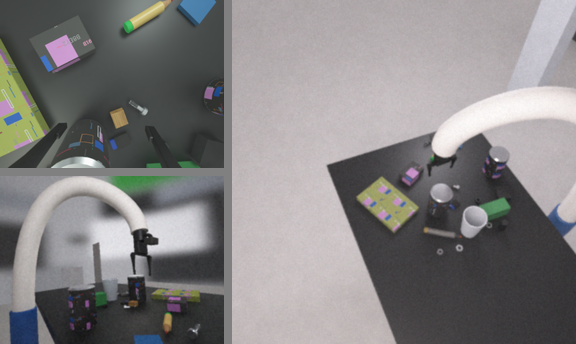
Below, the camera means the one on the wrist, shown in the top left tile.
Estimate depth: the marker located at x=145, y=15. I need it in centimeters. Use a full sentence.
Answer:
The distance between the lens and the marker located at x=145, y=15 is 20.4 cm.
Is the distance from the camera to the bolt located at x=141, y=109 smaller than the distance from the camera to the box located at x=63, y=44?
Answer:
no
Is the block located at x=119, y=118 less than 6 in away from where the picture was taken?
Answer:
no
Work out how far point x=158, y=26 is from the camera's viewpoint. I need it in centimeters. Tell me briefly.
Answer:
Point x=158, y=26 appears at a camera distance of 22.7 cm.
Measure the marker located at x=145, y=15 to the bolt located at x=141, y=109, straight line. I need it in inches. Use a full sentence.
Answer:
In the real scene, the marker located at x=145, y=15 and the bolt located at x=141, y=109 are separated by 6.5 in, point to point.
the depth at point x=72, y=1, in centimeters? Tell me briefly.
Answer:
The camera sees point x=72, y=1 at a depth of 20.7 cm.
